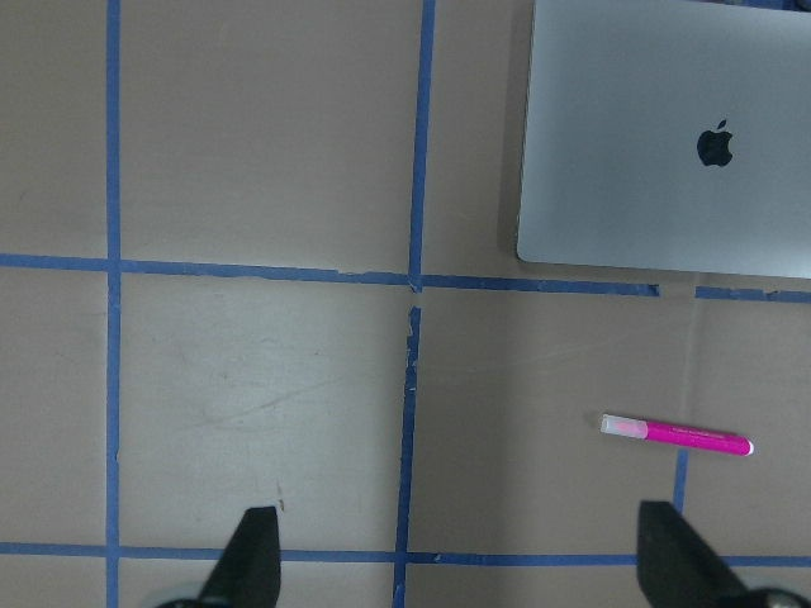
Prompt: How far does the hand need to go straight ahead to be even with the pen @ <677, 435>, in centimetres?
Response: 32.9 cm

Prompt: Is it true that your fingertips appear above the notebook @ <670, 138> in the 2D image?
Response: no

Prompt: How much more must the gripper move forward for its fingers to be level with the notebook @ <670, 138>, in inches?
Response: 12.9 in

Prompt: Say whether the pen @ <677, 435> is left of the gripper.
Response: no

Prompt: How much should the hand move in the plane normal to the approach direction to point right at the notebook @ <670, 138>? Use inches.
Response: right: 7.8 in, then up: 6.2 in

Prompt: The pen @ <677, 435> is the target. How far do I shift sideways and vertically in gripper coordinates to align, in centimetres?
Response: right: 21.5 cm, then down: 8.8 cm

